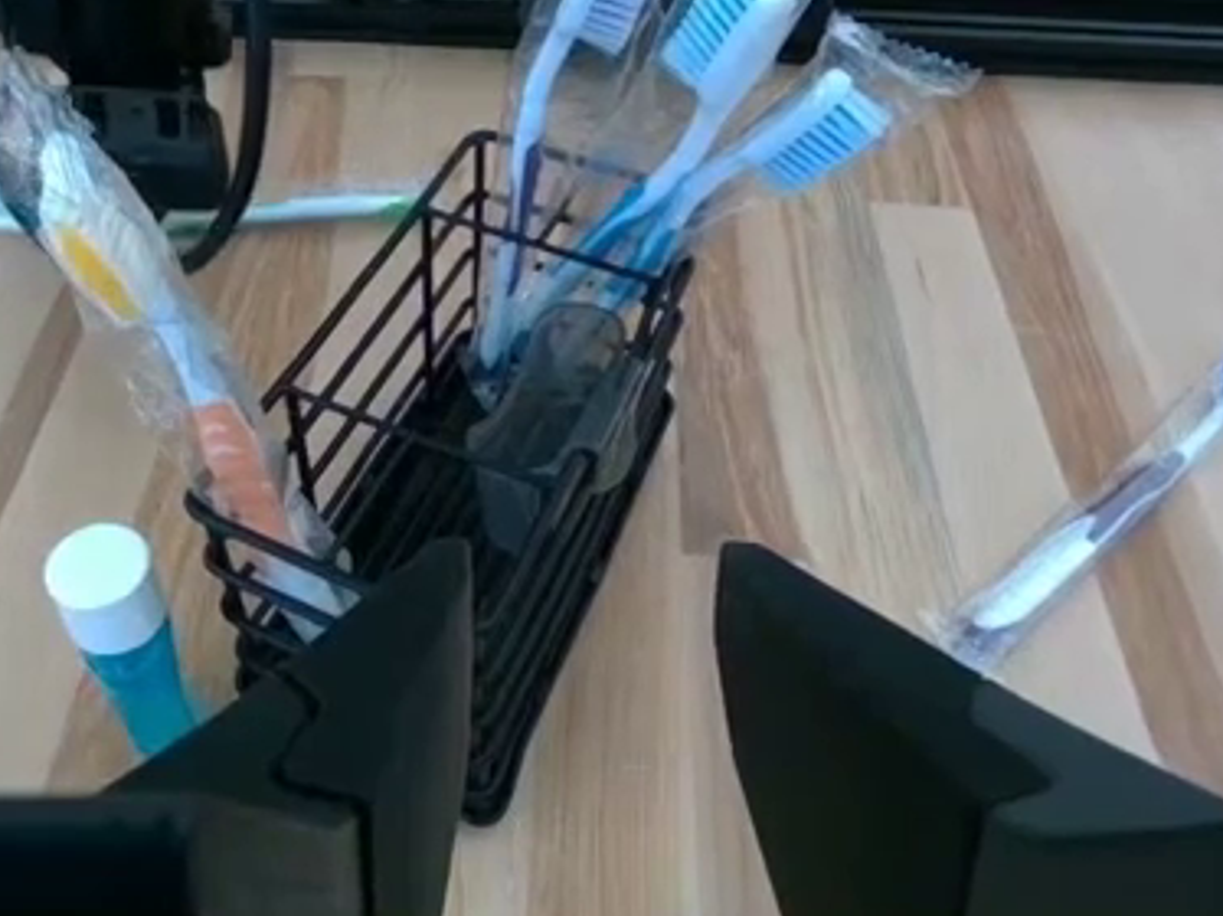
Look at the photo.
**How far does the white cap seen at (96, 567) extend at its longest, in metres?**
around 0.029 m

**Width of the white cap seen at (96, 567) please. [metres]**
around 0.019 m

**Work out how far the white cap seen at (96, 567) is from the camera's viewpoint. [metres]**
around 0.227 m

